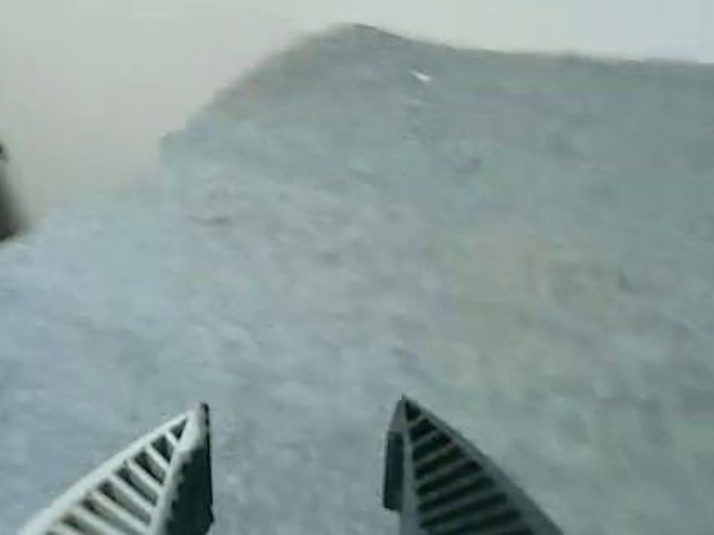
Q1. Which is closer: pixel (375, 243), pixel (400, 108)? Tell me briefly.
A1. The nearer one is pixel (375, 243).

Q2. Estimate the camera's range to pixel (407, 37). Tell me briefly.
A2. Estimated at 19.9in.

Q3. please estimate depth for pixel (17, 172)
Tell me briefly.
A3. About 41.7in.

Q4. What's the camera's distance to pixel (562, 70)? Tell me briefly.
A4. Somewhere near 15.9in.

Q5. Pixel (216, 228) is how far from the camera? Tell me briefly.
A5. Close to 14.1in.

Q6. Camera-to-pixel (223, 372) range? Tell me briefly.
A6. Maybe 11.4in.

